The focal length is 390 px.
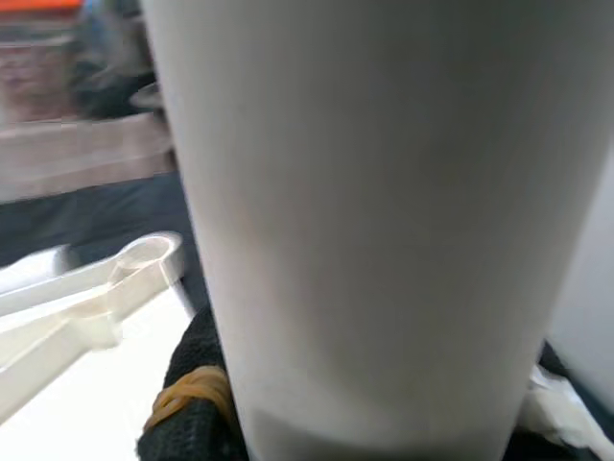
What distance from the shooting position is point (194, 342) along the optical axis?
0.07 metres

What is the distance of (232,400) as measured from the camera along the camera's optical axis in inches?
2.66

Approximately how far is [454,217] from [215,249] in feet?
0.10

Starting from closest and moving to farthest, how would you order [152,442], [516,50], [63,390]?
[516,50], [152,442], [63,390]

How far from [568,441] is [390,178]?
0.06 m

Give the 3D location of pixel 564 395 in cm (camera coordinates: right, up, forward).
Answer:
(4.3, -2.8, 6.5)

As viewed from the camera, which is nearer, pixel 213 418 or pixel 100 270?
pixel 213 418

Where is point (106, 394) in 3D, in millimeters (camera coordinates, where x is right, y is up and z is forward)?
(-123, -103, 240)

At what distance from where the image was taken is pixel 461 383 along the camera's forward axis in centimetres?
5.6

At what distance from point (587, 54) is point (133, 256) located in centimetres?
34.3

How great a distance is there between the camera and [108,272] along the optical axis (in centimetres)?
31.7

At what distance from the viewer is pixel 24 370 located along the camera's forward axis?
247 mm

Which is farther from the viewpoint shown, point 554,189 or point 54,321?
point 54,321

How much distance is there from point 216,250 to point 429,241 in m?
0.03

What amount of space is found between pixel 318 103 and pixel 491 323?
3.6 centimetres

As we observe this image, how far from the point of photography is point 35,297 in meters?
0.30

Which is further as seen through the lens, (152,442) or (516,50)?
(152,442)

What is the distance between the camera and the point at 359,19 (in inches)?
1.39

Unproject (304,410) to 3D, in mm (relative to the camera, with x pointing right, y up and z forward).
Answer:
(0, -29, 61)

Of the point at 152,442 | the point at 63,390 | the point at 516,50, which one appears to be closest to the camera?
the point at 516,50

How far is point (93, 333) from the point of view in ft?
0.89

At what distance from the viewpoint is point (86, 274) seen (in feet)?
1.02
